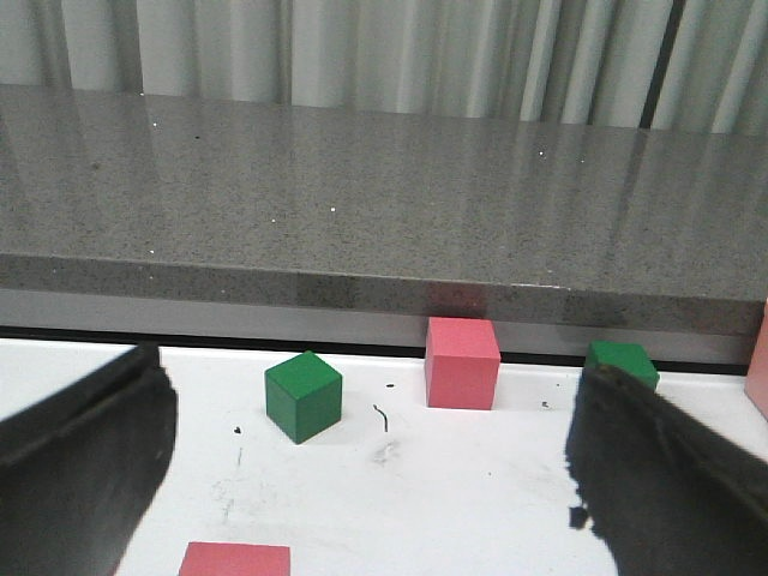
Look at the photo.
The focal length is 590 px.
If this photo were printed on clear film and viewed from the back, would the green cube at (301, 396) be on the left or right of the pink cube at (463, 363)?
right
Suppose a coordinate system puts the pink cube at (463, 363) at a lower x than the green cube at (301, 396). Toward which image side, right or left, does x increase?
left
